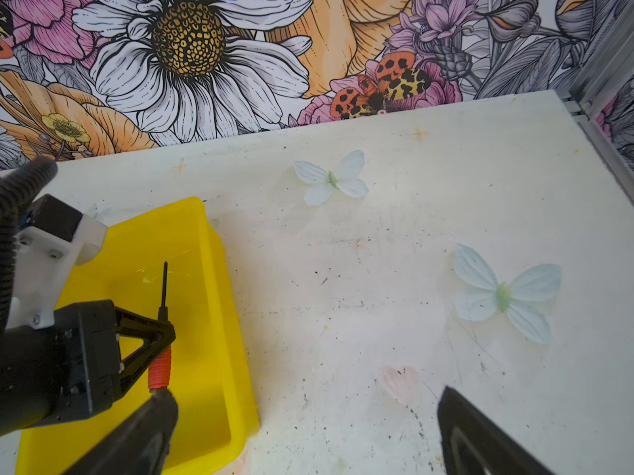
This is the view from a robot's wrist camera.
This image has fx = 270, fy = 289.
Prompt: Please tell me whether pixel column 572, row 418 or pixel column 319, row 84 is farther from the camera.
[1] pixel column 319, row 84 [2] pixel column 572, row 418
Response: [1] pixel column 319, row 84

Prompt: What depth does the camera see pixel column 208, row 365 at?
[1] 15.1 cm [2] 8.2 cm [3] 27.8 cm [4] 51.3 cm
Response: [3] 27.8 cm

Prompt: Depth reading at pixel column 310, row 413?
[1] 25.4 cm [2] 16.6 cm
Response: [1] 25.4 cm

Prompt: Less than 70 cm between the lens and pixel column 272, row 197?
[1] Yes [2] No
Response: [1] Yes

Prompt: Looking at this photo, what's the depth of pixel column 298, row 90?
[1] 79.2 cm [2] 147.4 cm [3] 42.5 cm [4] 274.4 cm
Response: [3] 42.5 cm

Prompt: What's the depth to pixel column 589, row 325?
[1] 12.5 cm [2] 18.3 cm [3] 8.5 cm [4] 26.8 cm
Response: [4] 26.8 cm

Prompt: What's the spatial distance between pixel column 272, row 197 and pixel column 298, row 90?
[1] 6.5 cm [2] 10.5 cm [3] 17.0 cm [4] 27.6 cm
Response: [3] 17.0 cm

